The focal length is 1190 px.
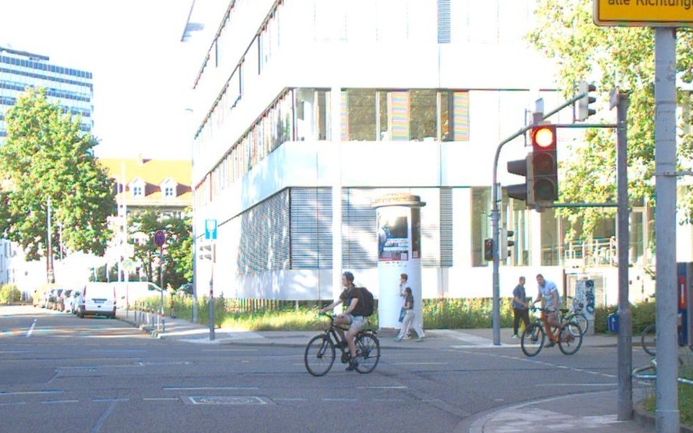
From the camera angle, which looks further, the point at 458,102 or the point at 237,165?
the point at 237,165

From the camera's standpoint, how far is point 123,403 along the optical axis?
15.9 m

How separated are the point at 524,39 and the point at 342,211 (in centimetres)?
856

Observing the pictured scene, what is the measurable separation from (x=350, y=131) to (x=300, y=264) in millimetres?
7891

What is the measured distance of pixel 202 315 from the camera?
49.3 metres

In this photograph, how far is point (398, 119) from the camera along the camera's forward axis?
48324 millimetres

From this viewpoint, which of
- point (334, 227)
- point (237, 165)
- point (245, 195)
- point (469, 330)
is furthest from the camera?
point (237, 165)

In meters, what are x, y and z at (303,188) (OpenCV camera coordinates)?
(-1.71, -1.03, 47.40)

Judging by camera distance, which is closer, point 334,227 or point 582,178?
point 582,178

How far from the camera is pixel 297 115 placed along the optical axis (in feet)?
170

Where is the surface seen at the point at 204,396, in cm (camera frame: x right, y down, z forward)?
(-202, 243, 1678)

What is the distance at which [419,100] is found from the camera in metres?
54.1

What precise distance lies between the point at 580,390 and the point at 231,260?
51.6 m

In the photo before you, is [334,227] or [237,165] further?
[237,165]

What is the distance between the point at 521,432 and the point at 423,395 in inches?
177

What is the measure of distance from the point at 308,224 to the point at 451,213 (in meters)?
5.83

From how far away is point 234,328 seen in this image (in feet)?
138

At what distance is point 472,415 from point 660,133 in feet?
66.6

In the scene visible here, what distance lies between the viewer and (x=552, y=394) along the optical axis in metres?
17.7

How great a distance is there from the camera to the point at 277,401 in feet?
53.1

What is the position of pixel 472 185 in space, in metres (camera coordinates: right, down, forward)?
(5.02, -1.18, 48.63)

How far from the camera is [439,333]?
37466 millimetres

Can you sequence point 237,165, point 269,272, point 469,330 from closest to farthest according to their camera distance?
point 469,330
point 269,272
point 237,165
